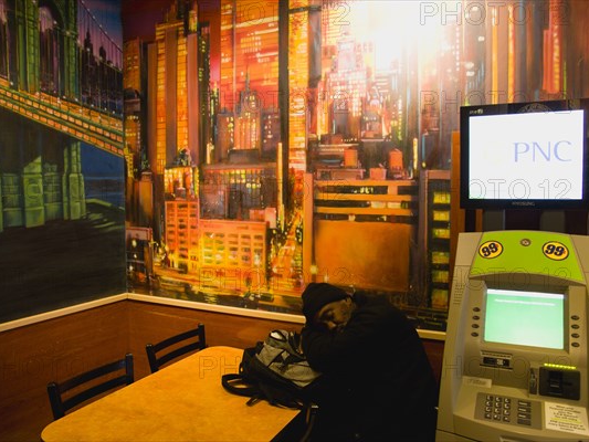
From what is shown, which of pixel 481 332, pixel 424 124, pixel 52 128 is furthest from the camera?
pixel 52 128

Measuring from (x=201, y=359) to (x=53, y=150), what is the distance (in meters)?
1.74

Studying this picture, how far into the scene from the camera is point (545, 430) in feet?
4.61

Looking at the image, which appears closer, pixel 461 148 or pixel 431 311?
pixel 461 148

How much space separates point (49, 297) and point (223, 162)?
4.72 feet

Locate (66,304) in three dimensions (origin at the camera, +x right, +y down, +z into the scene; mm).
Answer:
(-1540, 565, 3035)

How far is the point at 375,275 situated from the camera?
104 inches

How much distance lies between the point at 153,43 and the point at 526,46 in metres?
2.53

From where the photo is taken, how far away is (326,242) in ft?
9.01

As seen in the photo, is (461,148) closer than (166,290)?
Yes

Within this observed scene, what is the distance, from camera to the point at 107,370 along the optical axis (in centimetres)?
208

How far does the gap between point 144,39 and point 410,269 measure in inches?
101

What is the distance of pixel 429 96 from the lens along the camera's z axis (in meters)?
2.44

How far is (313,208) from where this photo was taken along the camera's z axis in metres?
2.77

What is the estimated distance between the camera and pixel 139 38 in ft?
11.1

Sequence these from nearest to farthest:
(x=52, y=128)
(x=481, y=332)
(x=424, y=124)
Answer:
(x=481, y=332), (x=424, y=124), (x=52, y=128)

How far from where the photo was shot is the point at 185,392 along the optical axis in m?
1.99

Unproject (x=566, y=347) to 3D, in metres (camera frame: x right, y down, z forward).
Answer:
(0.95, 0.44, 1.52)

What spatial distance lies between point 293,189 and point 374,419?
4.74 ft

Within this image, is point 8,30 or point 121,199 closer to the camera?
point 8,30

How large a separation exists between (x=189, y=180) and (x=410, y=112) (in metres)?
1.63

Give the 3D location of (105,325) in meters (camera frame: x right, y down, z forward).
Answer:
(-1.39, 0.77, 3.30)

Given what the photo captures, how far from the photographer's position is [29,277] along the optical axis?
282cm
